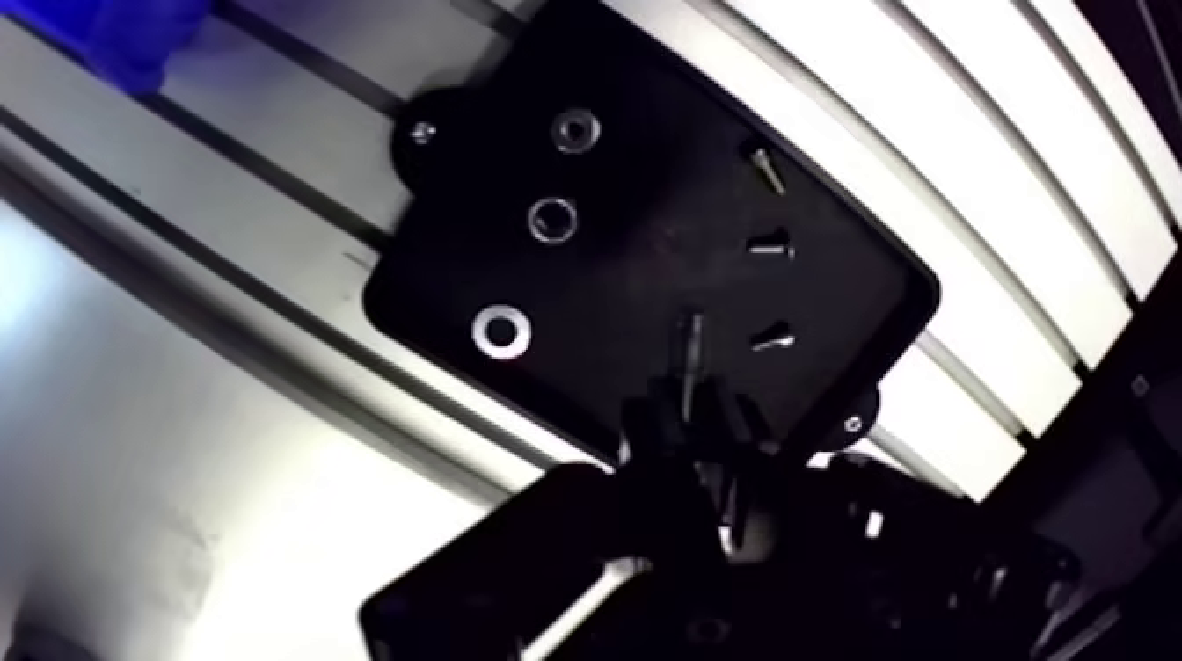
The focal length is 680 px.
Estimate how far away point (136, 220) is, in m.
0.260
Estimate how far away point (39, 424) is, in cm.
28.9
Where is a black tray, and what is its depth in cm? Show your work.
Location: (674, 197)
Endpoints: (536, 417), (754, 118)
Apparent size = √((754 - 536)² + (417 - 118)²) = 370 px
True size ≈ 15.0 cm
Depth = focal length × true size / apparent size = 680 × 15.0 / 370 = 27.6 cm
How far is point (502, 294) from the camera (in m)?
0.269
